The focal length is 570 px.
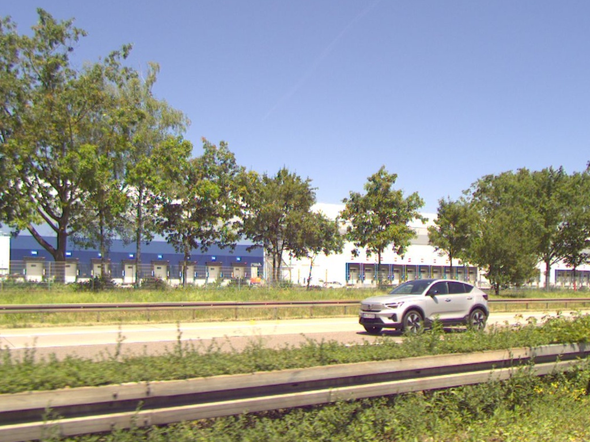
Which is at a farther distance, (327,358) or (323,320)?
(323,320)

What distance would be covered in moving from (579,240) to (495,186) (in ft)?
39.4

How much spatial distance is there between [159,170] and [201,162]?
12.6ft

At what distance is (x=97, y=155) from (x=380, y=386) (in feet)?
103

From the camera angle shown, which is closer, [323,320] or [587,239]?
[323,320]

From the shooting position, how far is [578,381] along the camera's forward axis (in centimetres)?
616

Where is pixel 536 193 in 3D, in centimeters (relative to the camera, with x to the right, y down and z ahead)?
(2838, -310, 6856)

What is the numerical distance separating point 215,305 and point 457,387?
74.6 ft

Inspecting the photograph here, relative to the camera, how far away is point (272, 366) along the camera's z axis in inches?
168

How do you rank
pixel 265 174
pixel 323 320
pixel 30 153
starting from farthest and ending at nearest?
pixel 265 174
pixel 30 153
pixel 323 320

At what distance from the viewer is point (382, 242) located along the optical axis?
48.4 m

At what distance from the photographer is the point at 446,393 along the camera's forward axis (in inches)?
208

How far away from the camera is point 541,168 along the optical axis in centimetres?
6619

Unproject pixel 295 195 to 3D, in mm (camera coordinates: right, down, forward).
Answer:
(-34, -1908, 44986)

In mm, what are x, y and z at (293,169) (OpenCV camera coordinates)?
(-164, -4019, 47187)

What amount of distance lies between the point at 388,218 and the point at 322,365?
4658 centimetres

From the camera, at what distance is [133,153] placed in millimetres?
39881

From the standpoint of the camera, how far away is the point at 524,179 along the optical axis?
68523 millimetres

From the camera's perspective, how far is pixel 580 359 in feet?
20.3

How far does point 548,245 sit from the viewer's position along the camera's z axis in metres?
66.1

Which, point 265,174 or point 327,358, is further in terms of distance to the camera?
point 265,174

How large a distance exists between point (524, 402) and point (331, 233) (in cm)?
4119

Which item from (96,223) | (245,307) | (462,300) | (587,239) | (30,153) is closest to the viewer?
(462,300)
